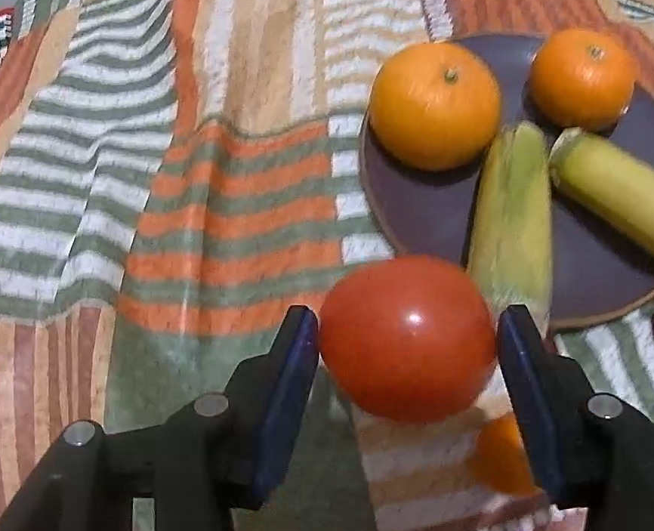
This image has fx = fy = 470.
Is the spot at (x=523, y=344) less than 51 millimeters from the camera?
No
Is the large round red tomato at pixel (x=408, y=339) less than 60 millimeters from the camera?
No
Is the spot at (x=251, y=92) less than 400 millimeters from the camera?
Yes
Is the round dark purple plate at pixel (x=606, y=241) less than 84 millimeters from the camera?
No
Is the spot at (x=390, y=314) less than 200 millimeters from the camera?
Yes
Is the spot at (x=79, y=165) less than 160 millimeters from the camera?
No
How far does the camera sit from the spot at (x=236, y=481)? (Unit: millimetres) Leave out the unit.
71
